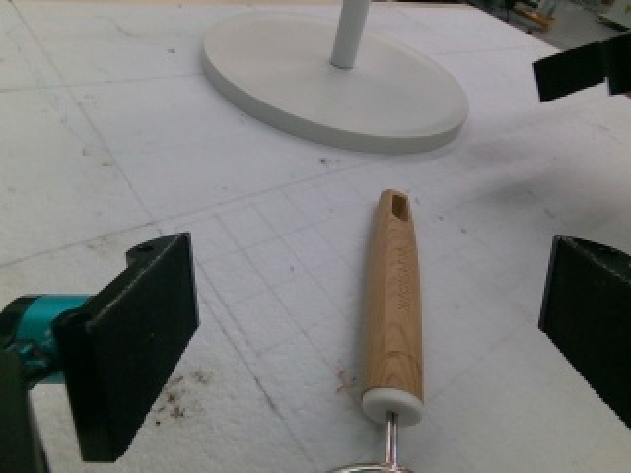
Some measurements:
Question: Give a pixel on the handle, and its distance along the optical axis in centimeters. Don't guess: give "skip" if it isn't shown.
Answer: (393, 296), 16.5 centimeters

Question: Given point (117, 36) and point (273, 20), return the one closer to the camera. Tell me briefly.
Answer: Point (117, 36), I think.

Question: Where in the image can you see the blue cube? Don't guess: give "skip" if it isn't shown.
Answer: skip

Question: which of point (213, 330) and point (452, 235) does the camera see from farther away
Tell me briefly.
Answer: The more distant is point (452, 235).

